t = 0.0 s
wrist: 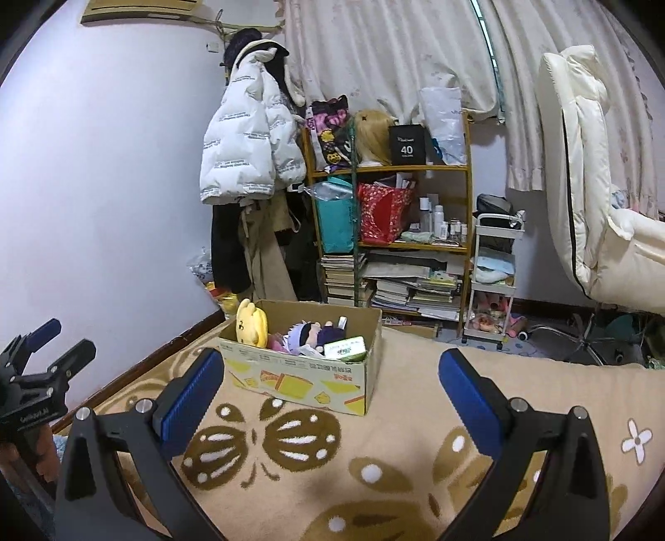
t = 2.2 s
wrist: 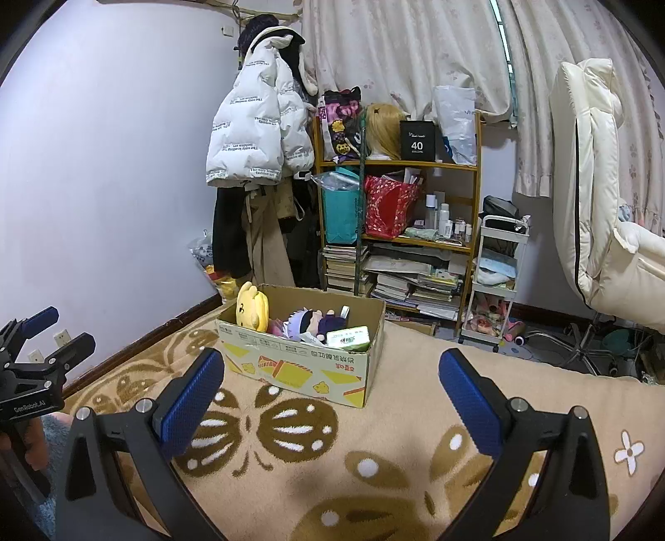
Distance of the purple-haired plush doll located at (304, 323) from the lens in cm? About 42.9 cm.
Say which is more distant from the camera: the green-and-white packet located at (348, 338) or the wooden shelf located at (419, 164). The wooden shelf is the farther one.
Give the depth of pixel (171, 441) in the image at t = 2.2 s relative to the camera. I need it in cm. 5.7 cm or so.
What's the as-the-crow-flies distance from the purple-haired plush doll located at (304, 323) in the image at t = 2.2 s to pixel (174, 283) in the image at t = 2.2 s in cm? They're about 107.8 cm apart.
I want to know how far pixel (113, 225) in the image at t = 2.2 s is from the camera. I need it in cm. Its depth is about 83.9 cm.
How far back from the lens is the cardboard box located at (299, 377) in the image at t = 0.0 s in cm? Around 34.3 cm.
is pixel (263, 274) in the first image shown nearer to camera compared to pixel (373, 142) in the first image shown no
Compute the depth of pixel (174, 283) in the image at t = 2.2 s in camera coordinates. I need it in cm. Looks like 117.1 cm.
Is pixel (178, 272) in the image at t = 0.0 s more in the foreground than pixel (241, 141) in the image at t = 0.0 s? no
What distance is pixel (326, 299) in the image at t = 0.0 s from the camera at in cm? The depth is 132.6 cm.
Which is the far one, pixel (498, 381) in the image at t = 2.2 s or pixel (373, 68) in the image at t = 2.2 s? Pixel (373, 68) in the image at t = 2.2 s is farther.
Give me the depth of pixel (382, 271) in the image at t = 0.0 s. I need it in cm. Estimated at 115.1 cm.
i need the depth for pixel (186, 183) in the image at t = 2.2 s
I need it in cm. Estimated at 110.6 cm.
